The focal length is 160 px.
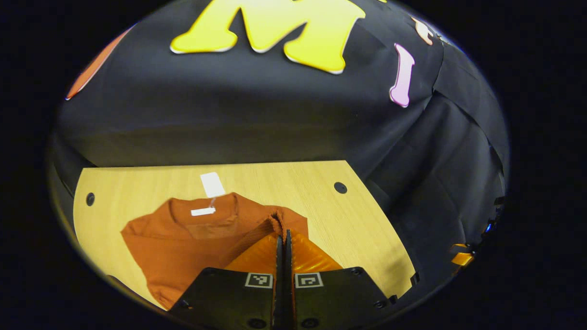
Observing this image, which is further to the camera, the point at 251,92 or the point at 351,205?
the point at 351,205

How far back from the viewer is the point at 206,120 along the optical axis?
0.969 feet

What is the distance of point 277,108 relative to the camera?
340 millimetres

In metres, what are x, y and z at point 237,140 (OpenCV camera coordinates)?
(-0.148, -0.073, 0.386)

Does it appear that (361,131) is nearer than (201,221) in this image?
No

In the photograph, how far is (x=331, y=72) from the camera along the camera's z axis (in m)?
0.287

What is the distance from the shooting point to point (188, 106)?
0.813ft

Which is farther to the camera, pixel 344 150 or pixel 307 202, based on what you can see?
pixel 344 150

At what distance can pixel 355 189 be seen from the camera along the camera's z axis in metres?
0.562

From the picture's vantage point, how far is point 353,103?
391mm

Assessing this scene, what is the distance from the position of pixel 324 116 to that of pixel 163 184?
0.507 metres

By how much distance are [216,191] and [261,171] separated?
0.521ft

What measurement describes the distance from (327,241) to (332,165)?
14.24 inches

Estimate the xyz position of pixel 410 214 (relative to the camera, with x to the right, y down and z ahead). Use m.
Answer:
(0.617, 0.290, 0.599)

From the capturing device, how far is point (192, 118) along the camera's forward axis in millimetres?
276

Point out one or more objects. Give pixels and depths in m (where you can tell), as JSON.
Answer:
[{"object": "light wooden table", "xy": [346, 223], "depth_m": 0.416}, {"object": "sleeve", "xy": [275, 219]}, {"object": "white tag", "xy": [212, 184], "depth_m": 0.378}, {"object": "rust-orange garment", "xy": [182, 237], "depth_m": 0.232}]

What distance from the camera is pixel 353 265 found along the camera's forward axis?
0.298m

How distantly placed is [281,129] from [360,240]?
0.427m
